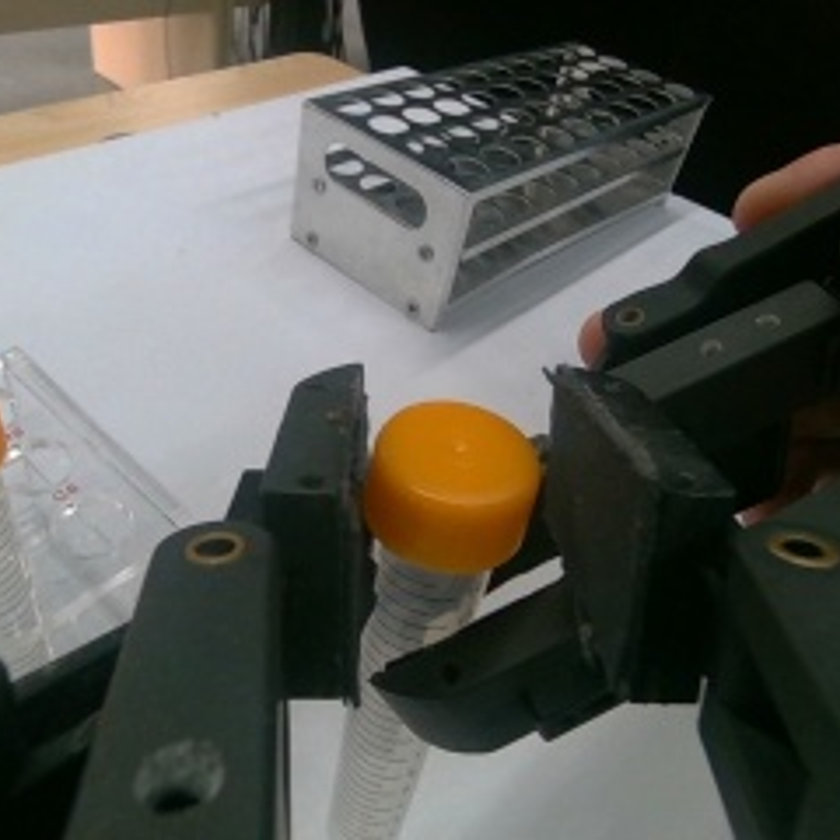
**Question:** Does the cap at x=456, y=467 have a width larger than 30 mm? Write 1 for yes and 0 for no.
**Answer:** 0

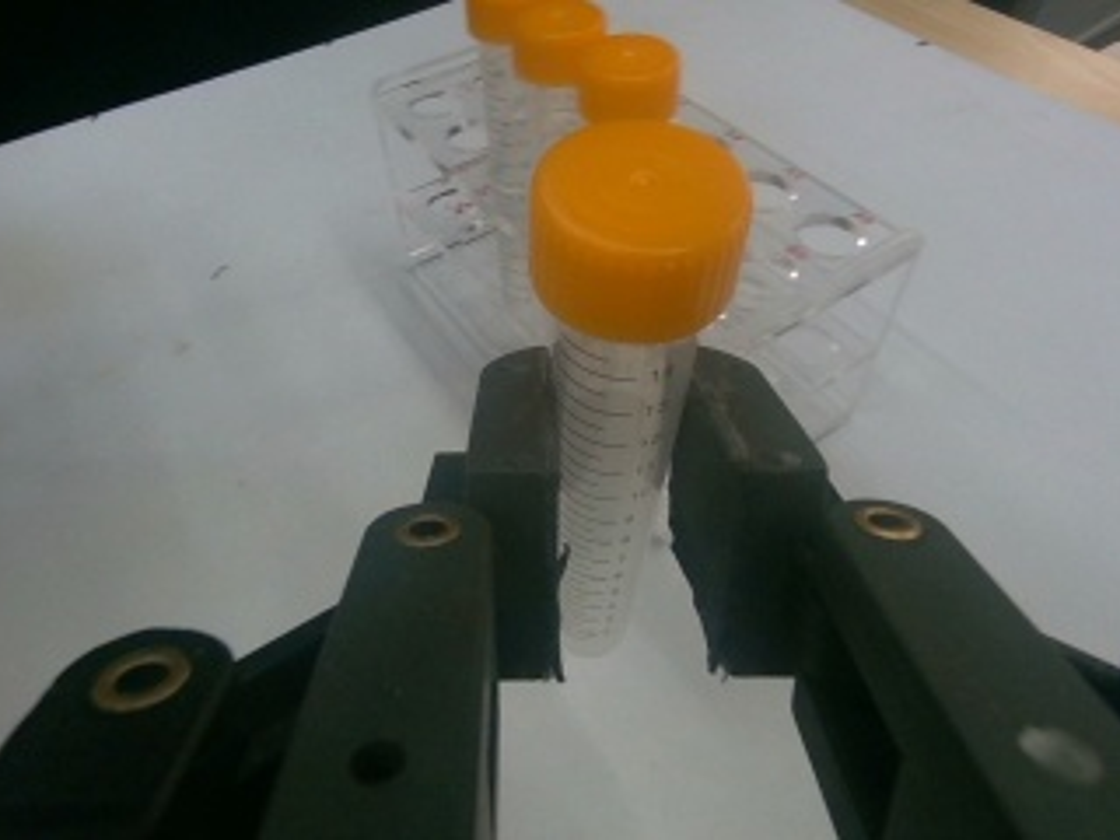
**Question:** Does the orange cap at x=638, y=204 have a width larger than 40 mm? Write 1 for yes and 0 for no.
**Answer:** 0

